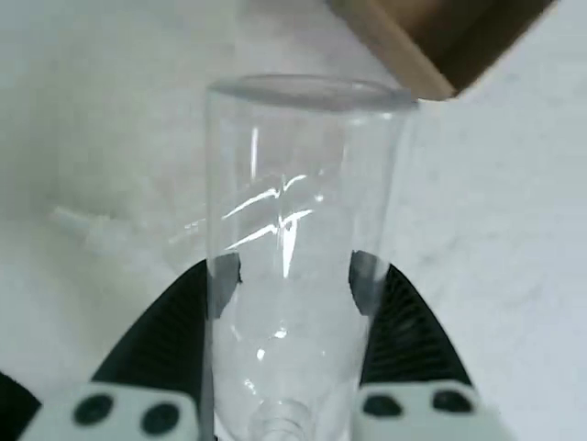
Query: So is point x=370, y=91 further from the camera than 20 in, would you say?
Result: No.
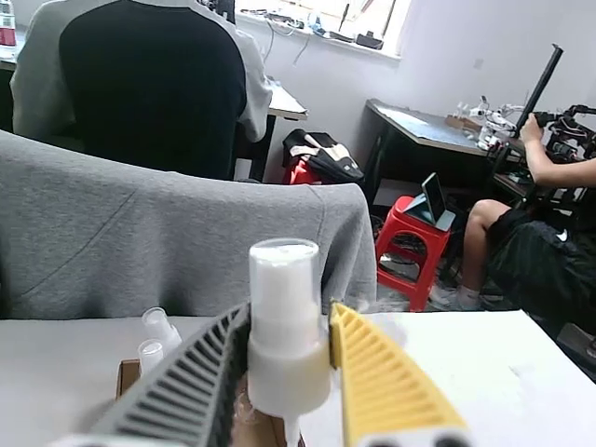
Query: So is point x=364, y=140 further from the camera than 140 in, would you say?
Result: No.
